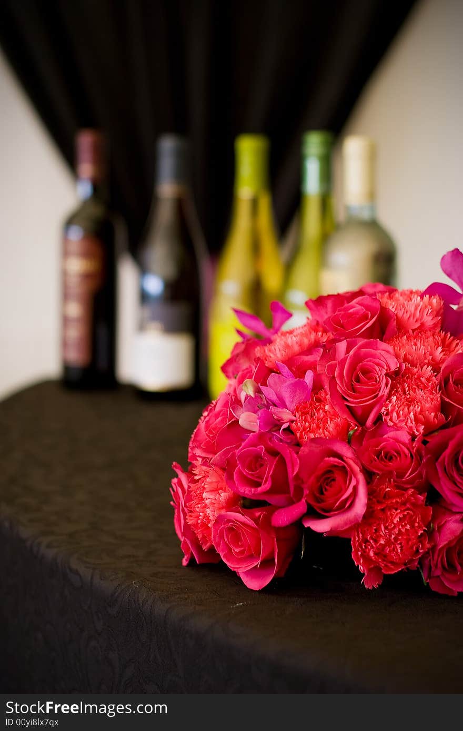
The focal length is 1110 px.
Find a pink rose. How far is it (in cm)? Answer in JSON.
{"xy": [183, 523], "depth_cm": 70.3}
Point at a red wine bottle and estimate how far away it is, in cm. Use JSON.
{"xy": [170, 281], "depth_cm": 124.6}
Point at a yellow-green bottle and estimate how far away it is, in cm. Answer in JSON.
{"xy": [245, 255], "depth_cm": 122.2}
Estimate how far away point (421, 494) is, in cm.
65.8
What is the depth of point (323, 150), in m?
1.133
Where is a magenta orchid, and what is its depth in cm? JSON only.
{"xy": [273, 400], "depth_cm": 68.0}
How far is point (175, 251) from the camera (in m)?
1.264
